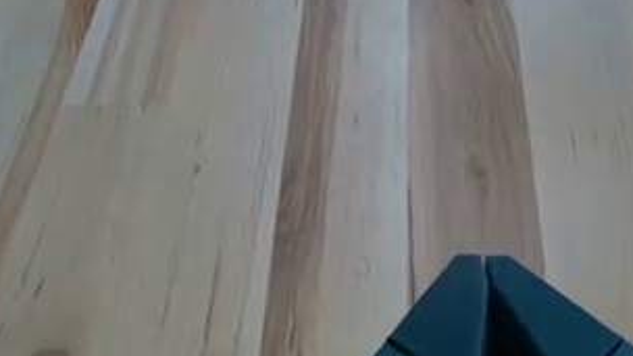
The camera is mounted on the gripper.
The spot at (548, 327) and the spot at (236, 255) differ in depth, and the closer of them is the spot at (548, 327).
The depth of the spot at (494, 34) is 10.4 inches.
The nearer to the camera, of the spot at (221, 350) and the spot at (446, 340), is the spot at (446, 340).
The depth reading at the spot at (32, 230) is 9.7 inches.
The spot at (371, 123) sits 9.8 inches from the camera.
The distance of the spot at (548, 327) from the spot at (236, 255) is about 6.4 inches.
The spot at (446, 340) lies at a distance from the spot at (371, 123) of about 7.1 inches.
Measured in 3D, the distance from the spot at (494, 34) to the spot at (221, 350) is 6.2 inches.
